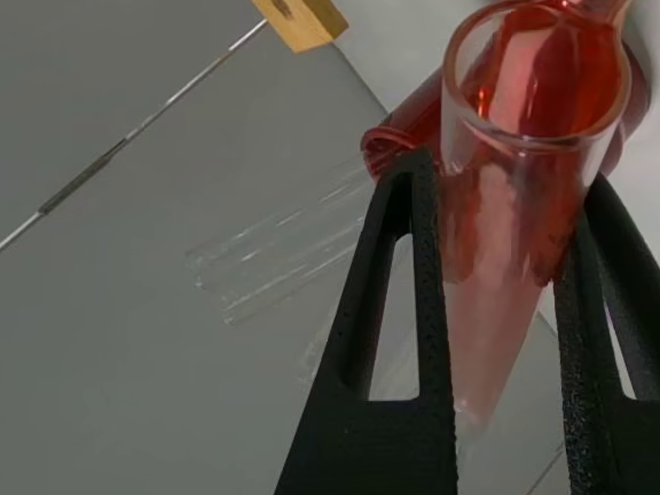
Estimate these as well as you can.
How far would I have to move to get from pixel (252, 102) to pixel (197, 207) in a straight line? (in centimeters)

About 7.3 cm, straight-line.

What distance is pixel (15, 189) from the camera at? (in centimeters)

Its depth is about 42.3 cm.

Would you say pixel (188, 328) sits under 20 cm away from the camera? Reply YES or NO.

NO

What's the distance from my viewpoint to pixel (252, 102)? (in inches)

18.2 in or so.

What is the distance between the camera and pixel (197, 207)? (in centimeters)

Approximately 46.1 cm.

